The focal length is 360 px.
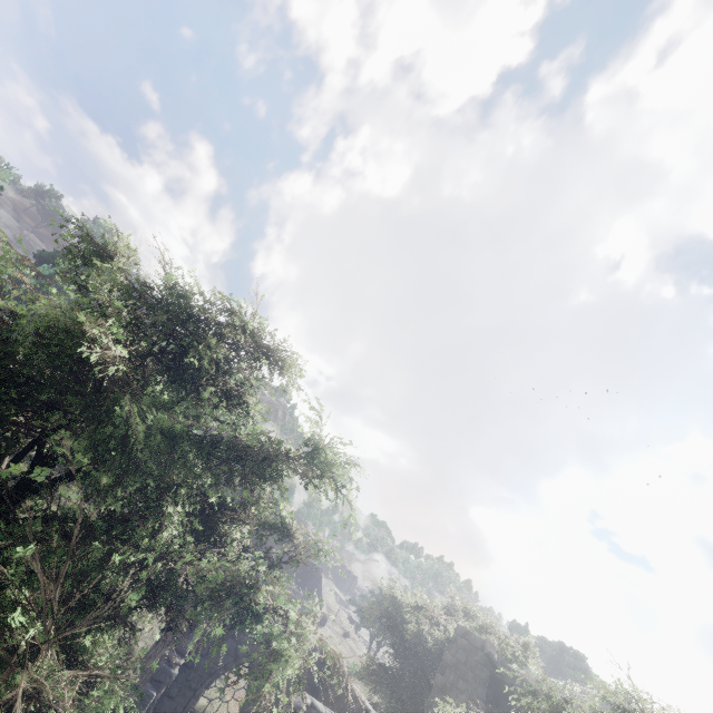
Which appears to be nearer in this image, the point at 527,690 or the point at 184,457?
the point at 184,457

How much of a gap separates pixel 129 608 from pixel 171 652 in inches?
333

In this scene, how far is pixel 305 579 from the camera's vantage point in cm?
4934

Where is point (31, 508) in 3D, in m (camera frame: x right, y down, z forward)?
(-4.25, 1.99, 4.66)

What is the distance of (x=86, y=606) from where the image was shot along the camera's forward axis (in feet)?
12.5

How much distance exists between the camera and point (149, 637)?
15.0 metres

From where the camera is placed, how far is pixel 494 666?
1406 centimetres

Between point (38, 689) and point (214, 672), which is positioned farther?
point (214, 672)

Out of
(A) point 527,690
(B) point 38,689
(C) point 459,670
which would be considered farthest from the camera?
(C) point 459,670

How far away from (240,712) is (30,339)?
14592 millimetres

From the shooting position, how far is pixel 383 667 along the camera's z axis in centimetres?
1894

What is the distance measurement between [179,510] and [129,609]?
3.79 ft

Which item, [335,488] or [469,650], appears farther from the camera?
[469,650]

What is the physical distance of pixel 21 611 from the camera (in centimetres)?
240

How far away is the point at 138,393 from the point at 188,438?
3.44ft

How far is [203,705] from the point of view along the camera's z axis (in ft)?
44.4

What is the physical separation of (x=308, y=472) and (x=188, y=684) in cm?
1171

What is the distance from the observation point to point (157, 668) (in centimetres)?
954

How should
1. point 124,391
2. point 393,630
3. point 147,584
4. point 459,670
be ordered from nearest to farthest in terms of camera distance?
point 124,391 < point 147,584 < point 459,670 < point 393,630

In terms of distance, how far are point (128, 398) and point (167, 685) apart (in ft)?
35.5

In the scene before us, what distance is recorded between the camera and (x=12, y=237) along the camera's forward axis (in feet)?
245

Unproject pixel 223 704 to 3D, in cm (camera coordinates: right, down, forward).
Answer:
(-566, 1481, 1516)

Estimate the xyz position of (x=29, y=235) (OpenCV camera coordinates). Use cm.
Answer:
(-7039, -2602, 7675)
